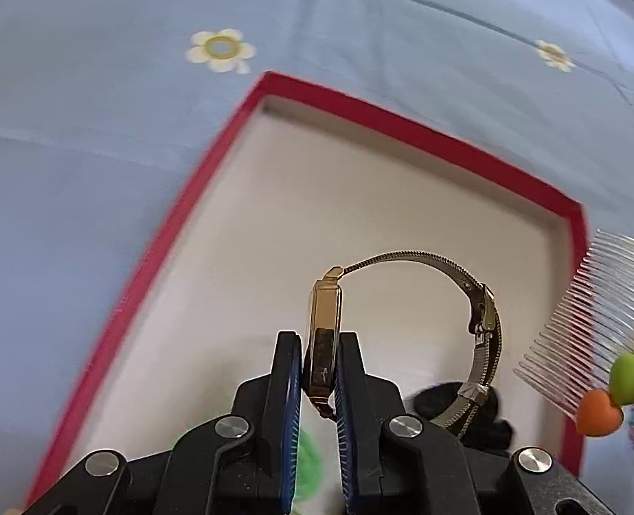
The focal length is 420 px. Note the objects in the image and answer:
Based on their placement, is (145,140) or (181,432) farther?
(145,140)

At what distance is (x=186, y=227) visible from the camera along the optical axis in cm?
20.4

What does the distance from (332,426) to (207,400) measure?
0.181 feet

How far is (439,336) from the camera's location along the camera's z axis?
0.672 feet

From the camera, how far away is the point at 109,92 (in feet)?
0.76

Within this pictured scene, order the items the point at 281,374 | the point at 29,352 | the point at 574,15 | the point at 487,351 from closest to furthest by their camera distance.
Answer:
the point at 281,374 → the point at 487,351 → the point at 29,352 → the point at 574,15

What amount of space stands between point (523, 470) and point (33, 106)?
0.994ft

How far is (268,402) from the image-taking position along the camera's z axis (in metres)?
0.09

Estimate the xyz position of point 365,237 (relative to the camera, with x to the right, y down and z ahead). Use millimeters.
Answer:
(26, -10, 222)

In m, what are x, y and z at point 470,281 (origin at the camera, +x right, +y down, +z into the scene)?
(0.051, 0.008, 0.136)

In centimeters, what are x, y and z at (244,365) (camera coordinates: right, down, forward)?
(-3.2, 4.8, 18.1)

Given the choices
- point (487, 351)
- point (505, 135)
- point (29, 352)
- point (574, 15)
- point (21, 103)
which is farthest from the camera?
point (574, 15)

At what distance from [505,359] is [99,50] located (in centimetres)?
32.6

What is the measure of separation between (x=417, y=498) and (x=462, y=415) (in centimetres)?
6.5

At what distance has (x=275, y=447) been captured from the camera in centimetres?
7.8

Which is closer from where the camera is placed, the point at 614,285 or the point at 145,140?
the point at 614,285

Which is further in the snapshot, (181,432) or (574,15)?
(574,15)

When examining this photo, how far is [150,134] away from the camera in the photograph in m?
0.22

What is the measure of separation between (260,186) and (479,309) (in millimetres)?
135

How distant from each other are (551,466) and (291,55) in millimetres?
281

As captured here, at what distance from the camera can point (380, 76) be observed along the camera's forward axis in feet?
0.91

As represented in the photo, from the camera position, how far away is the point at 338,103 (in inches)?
9.30

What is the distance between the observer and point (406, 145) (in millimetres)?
245
